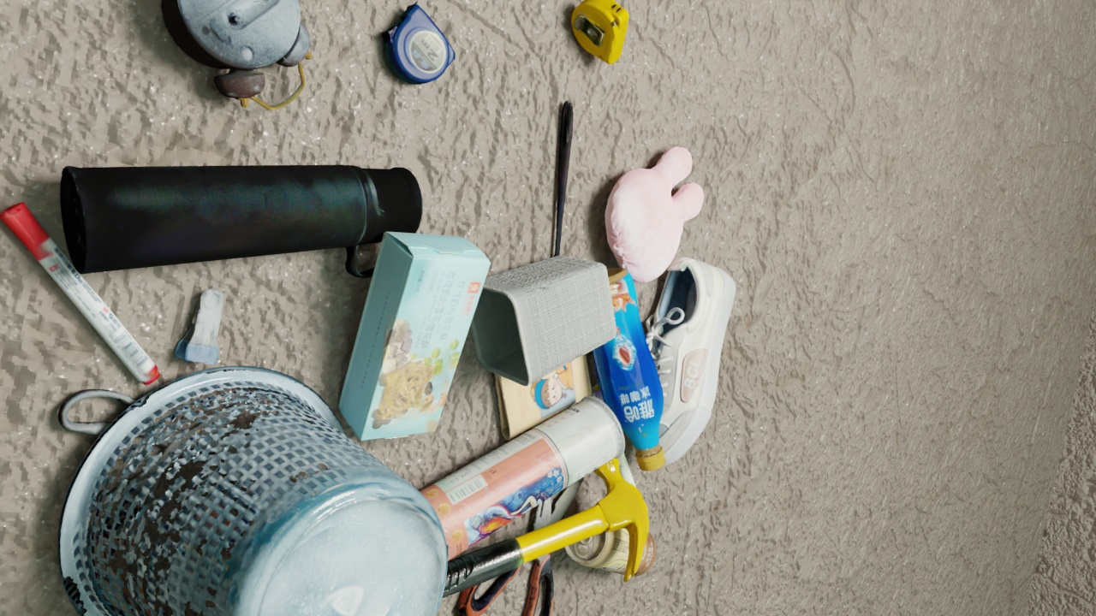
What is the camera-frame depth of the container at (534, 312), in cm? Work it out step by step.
Edge pixels: (470, 326), (615, 325)
Real size across the line of sight ≈ 13.7 cm
Size in pixels = √((615 − 470)² + (326 − 325)²) = 145 px
Focal length ≈ 790 px
Distance from the camera = focal length × real size ÷ size in pixels = 790 × 13.7 ÷ 145 = 74.6 cm
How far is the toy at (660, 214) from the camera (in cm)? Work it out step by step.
Edge pixels: (686, 148), (621, 266)
Real size across the line of sight ≈ 14.8 cm
Size in pixels = √((686 − 621)² + (266 − 148)²) = 135 px
Distance from the camera = focal length × real size ÷ size in pixels = 790 × 14.8 ÷ 135 = 86.6 cm
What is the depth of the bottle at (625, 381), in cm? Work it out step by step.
Edge pixels: (609, 269), (662, 466)
Real size across the line of sight ≈ 21.6 cm
Size in pixels = √((662 − 609)² + (466 − 269)²) = 204 px
Distance from the camera = focal length × real size ÷ size in pixels = 790 × 21.6 ÷ 204 = 83.6 cm
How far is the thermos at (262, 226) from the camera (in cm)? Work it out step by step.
Edge pixels: (61, 221), (421, 221)
Real size across the line of sight ≈ 26.3 cm
Size in pixels = 421 − 61 = 360 px
Distance from the camera = focal length × real size ÷ size in pixels = 790 × 26.3 ÷ 360 = 57.7 cm
